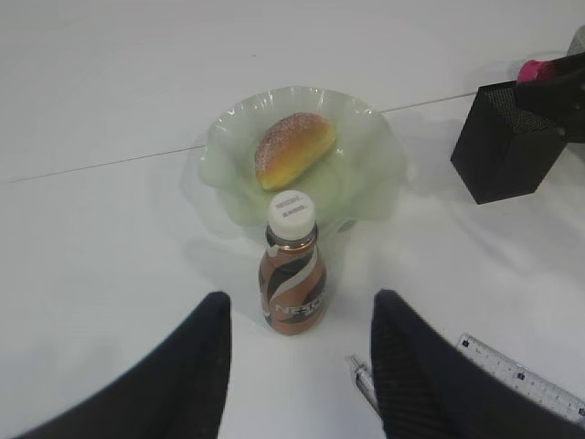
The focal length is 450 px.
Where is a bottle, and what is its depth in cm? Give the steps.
Pixel: (291, 273)
Opposite edges: (260, 262), (323, 262)
Span in pixels = 323 - 260 = 63 px
Physical span ≈ 4.8 cm
Distance from the camera = focal length × physical span / span in pixels = 450 × 4.8 / 63 = 34.3 cm
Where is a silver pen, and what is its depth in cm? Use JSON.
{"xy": [362, 379], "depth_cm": 38.6}
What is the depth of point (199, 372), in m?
0.086
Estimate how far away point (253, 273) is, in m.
0.455
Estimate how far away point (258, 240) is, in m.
0.478
